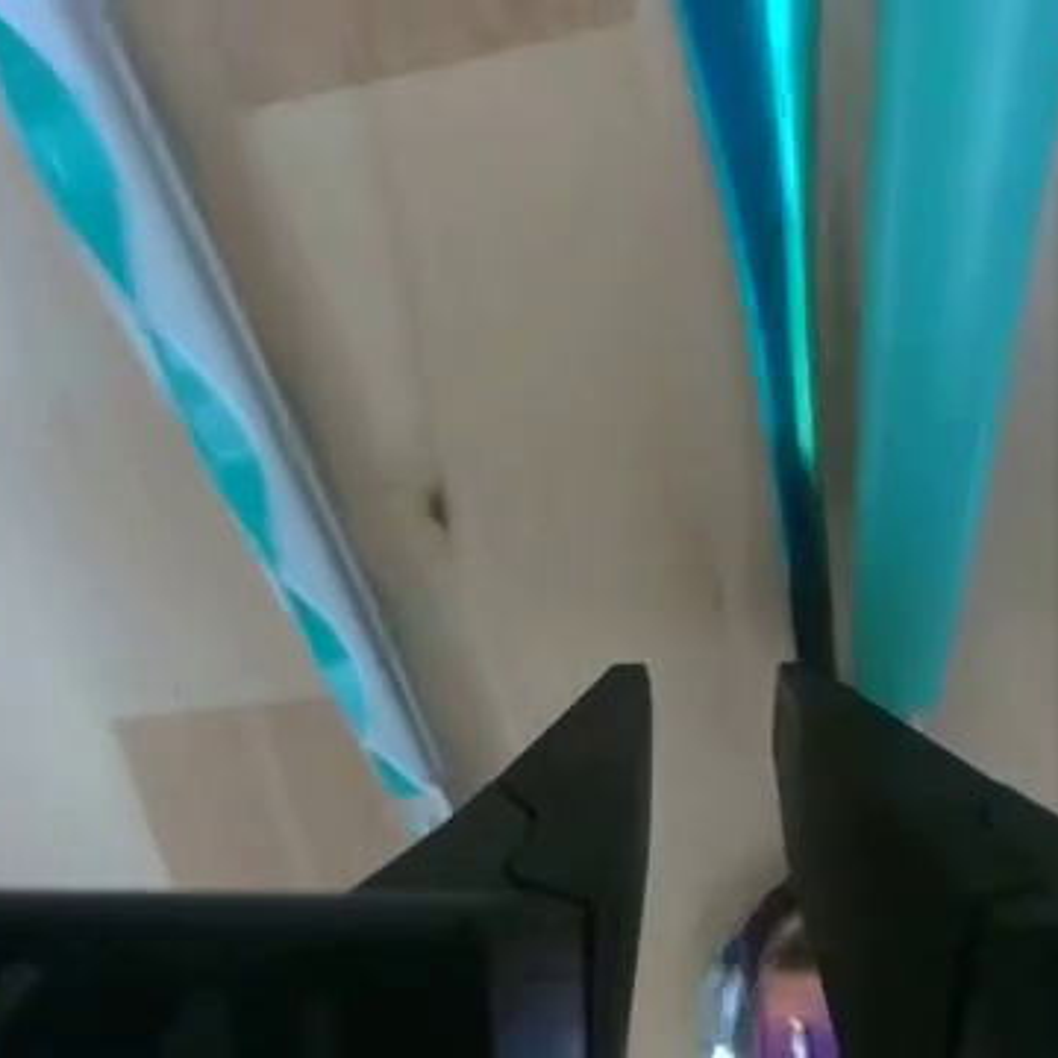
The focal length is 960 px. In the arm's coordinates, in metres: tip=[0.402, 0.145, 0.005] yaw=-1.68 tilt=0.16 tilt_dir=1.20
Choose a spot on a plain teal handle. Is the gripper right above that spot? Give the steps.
Plain teal handle: at (974, 54)
Spot straight below the gripper: (718, 648)
Gap right in the picture ≈ 0.023 m
Gap up in the picture ≈ 0.068 m
Picture right, in the arm's axes = (cos(yaw), sin(yaw)) = (cos(-1.68), sin(-1.68)) = (-0.109, -0.994)
Picture up, in the arm's axes = (-sin(yaw), cos(yaw)) = (0.994, -0.109)
Move = gap right * picture right + gap up * picture up = 0.023 * (-0.109, -0.994) + 0.068 * (0.994, -0.109) = (0.065, -0.030) m
New position = tip + move = (0.402, 0.145) + (0.065, -0.030) = (0.467, 0.115) m
Distance to move = sqrt(0.065^2 + (-0.030)^2) = 0.072 m
Lined up (within 0.02 m)? 0.072 >= 0.02, so no
